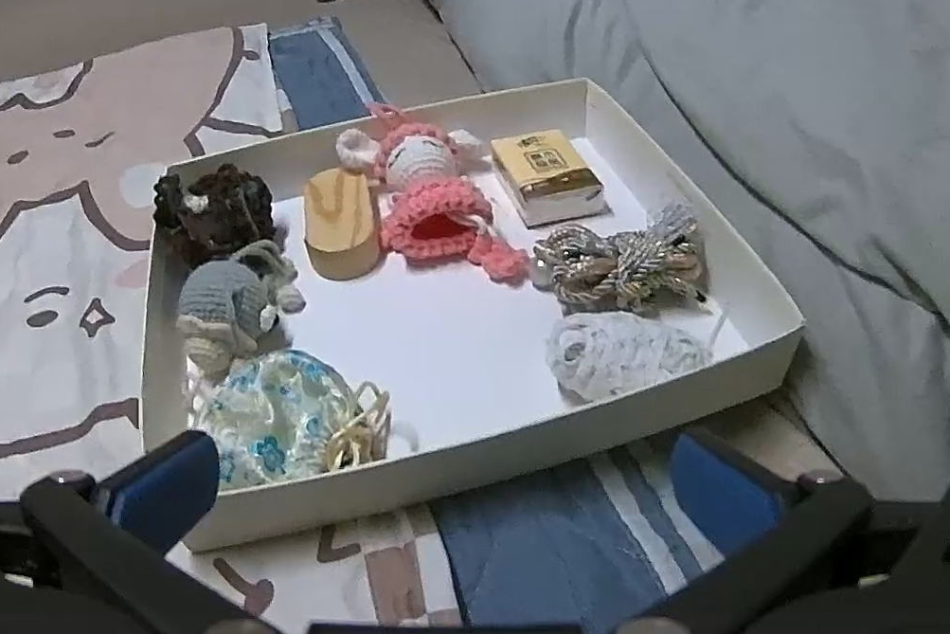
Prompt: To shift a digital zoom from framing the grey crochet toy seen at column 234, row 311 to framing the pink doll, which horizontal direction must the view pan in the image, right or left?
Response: right

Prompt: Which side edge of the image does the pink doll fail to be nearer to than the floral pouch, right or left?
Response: left

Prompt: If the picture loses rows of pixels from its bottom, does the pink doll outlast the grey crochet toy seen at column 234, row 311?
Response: yes

